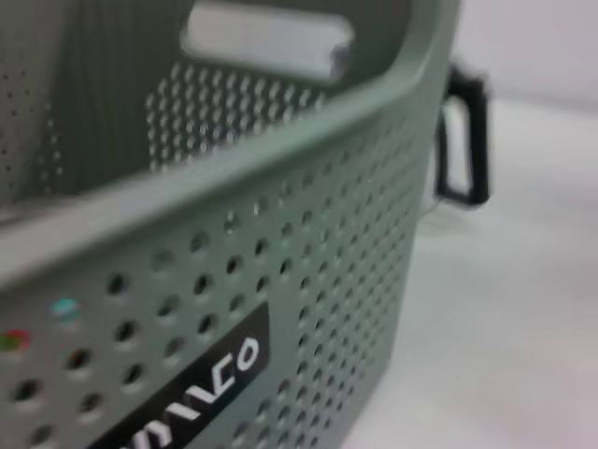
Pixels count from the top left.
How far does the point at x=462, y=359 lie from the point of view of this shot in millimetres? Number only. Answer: 309
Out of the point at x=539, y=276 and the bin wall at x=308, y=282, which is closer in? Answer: bin wall at x=308, y=282
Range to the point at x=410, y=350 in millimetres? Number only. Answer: 314
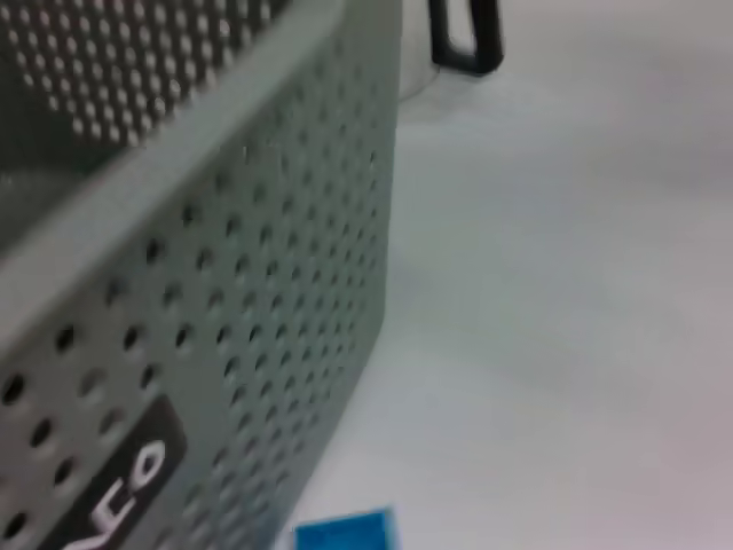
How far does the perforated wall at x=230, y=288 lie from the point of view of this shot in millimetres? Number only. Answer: 141
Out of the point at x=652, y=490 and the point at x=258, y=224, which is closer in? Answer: point at x=258, y=224
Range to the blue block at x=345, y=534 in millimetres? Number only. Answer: 227
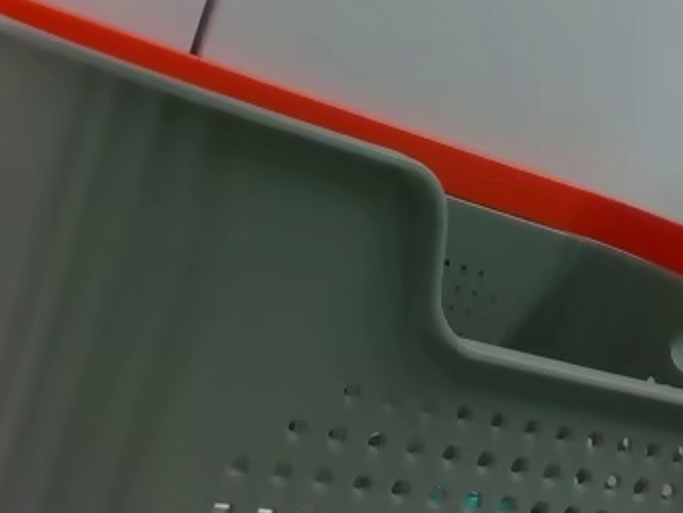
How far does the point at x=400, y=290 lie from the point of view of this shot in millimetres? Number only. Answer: 269
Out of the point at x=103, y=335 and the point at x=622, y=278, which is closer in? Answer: point at x=103, y=335
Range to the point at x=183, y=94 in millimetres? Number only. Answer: 241
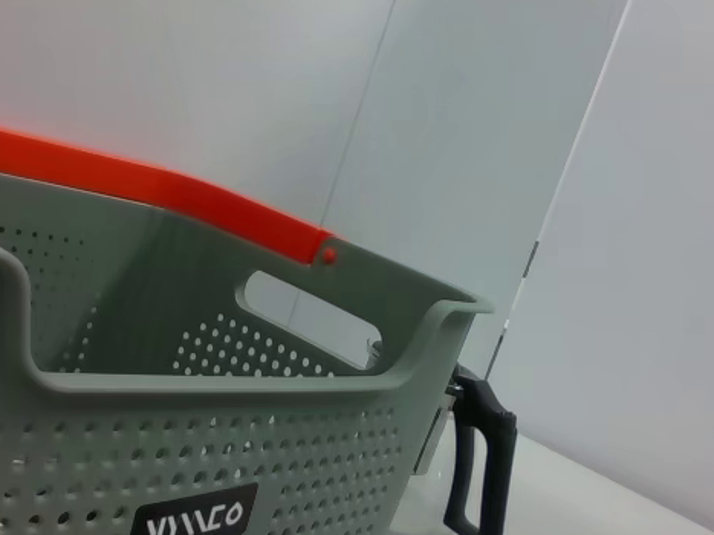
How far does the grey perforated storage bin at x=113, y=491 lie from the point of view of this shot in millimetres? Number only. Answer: 294
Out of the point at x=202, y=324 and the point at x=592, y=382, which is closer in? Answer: point at x=202, y=324
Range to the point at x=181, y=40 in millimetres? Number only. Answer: 585
